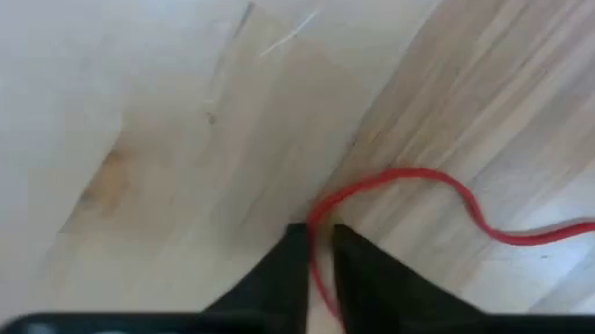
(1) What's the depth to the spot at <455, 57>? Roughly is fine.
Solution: The image puts the spot at <455, 57> at a depth of 9 cm.
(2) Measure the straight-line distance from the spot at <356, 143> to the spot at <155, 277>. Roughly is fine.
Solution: The 3D distance between the spot at <356, 143> and the spot at <155, 277> comes to 7 cm.
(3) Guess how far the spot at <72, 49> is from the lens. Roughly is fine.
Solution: The distance from the camera to the spot at <72, 49> is 8 cm.
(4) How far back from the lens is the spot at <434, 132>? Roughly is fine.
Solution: From where the picture was taken, the spot at <434, 132> is about 10 cm away.
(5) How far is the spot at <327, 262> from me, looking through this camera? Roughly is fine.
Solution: Relative to the camera, the spot at <327, 262> sits at a depth of 11 cm.
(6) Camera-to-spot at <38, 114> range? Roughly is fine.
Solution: The image puts the spot at <38, 114> at a depth of 9 cm.
